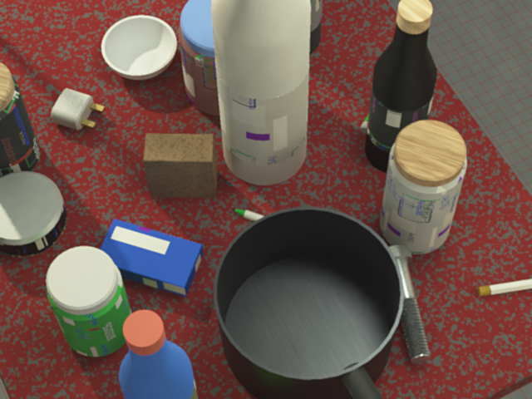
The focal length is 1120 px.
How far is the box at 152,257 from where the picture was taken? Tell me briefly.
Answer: I'd say 1.101 metres.
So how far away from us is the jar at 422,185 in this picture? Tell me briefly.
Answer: I'd say 1.007 metres.
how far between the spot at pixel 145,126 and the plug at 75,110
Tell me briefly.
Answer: Close to 0.076 metres.
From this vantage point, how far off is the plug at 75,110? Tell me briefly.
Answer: Maybe 1.188 metres.
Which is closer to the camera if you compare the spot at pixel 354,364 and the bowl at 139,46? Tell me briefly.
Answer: the spot at pixel 354,364
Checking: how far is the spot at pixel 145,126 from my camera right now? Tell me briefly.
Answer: Looks like 1.204 metres.
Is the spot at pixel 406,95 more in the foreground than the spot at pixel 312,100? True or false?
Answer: True.
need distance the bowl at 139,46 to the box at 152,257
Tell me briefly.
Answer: Close to 0.274 metres.
